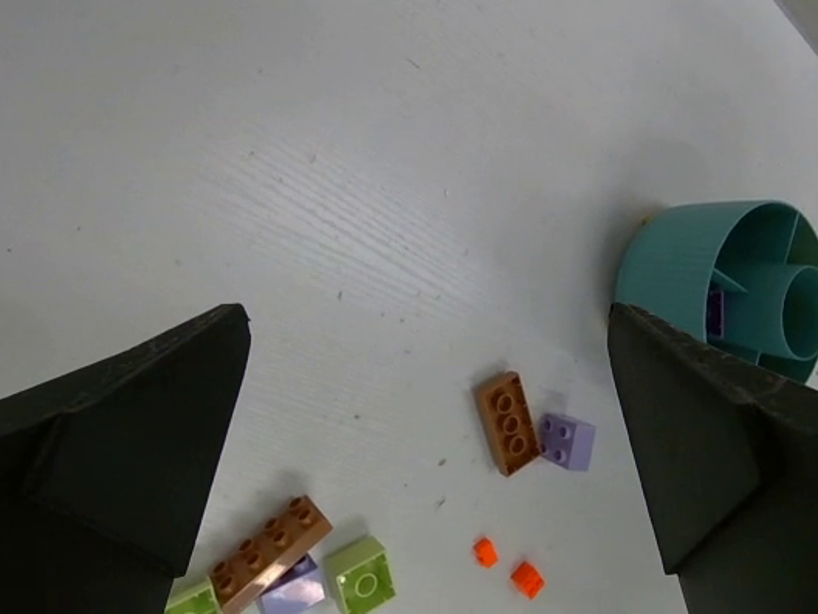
Looking from the lilac brick near <566, 442> in the image, is the long brown brick near <270, 549> up or down?
Answer:
down
In this image, would the long brown brick near <270, 549> be right or left of the lilac brick near <566, 442>?
Answer:
left
